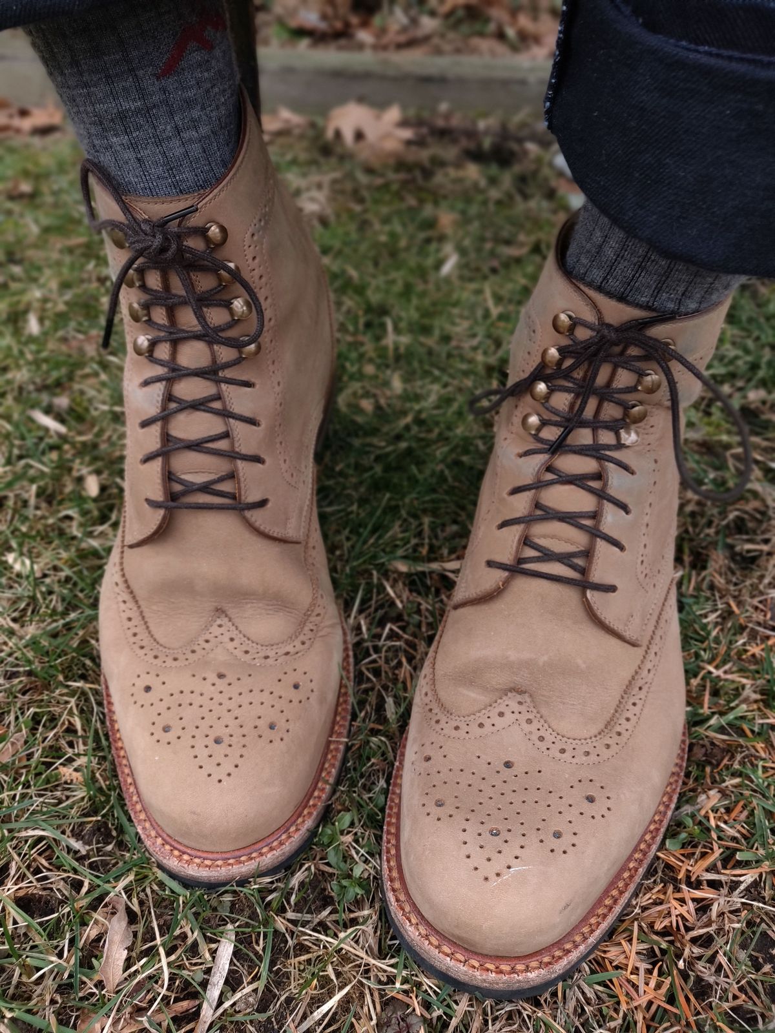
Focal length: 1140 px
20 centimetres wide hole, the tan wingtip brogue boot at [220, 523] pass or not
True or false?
true
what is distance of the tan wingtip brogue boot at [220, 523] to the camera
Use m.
0.535 metres
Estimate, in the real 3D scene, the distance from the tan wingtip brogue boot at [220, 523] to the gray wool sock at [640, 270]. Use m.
0.221 metres
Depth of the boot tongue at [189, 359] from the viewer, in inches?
20.9 inches
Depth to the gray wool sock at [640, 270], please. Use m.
0.486 metres
